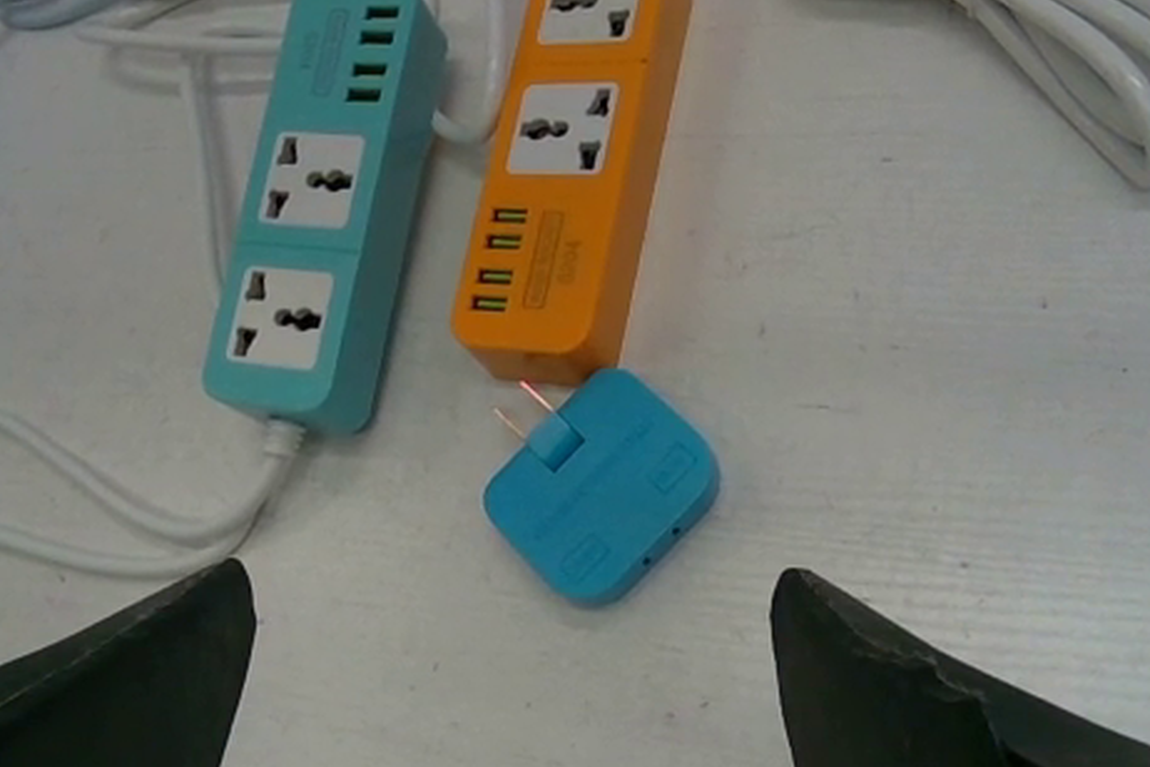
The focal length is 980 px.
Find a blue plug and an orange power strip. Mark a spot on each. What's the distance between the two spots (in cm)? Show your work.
Blue plug: at (606, 489), depth ≈ 29.8 cm
Orange power strip: at (568, 145), depth ≈ 31.8 cm
Offset in the image plane ≈ 11.2 cm
Depth offset = 31.8 − 29.8 = 2.0 cm
Total distance = √(offset in the image plane² + depth offset²) = √(11.2² + 2.0²) = 11.4 cm
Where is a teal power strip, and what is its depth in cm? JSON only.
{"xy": [327, 207], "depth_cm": 32.6}
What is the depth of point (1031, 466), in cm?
27.5
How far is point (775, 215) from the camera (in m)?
0.320
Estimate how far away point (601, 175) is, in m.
0.311
